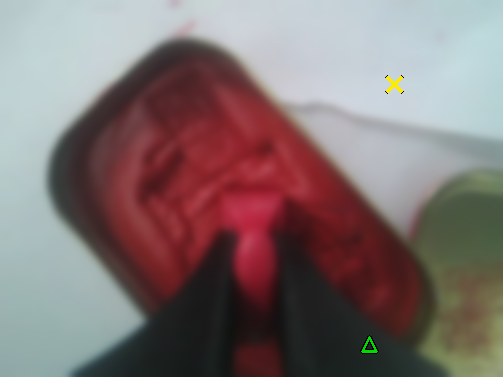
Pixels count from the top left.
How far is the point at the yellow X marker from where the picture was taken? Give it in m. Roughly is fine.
Maybe 0.18 metres.

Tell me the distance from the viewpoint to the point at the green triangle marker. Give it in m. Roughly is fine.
Roughly 0.06 metres.

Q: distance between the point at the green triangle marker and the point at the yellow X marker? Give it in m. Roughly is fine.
About 0.14 metres apart.

